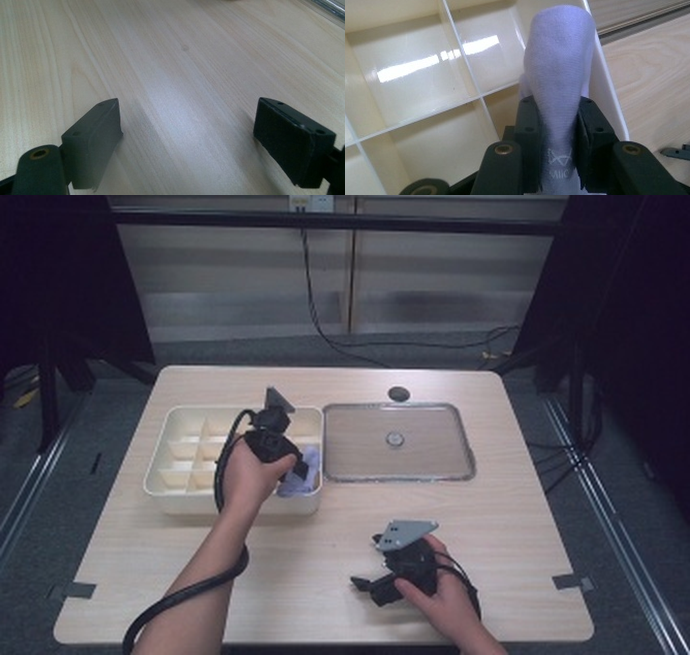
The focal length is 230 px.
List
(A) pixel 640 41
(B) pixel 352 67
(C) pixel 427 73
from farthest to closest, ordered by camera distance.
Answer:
(A) pixel 640 41
(C) pixel 427 73
(B) pixel 352 67

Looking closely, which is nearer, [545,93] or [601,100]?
[545,93]

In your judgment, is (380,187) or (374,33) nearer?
(380,187)

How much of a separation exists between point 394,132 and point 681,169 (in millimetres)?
275

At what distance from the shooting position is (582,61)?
0.279ft

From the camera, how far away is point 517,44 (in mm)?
176

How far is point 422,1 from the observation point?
0.135 m

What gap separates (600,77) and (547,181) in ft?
0.196

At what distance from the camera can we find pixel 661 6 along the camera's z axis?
0.738ft

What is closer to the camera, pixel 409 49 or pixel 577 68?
pixel 577 68

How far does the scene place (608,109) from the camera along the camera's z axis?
11.5 centimetres

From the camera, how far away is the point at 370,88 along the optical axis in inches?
5.74

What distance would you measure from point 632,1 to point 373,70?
0.228 m

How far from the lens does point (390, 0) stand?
12.2cm

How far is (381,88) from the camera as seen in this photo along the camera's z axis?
148 millimetres

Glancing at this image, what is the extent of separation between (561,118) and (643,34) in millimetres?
185

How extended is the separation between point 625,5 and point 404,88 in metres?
0.205

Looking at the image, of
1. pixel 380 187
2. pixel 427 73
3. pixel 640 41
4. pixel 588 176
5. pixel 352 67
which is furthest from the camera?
pixel 640 41

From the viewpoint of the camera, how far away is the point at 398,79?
0.151m

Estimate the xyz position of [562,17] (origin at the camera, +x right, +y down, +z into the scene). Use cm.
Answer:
(1.6, -2.9, 8.0)

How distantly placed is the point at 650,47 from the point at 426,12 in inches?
8.14

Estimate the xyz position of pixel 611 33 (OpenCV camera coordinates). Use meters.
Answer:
(0.088, -0.060, 0.204)

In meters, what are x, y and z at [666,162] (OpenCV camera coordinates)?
(0.157, 0.069, 0.223)
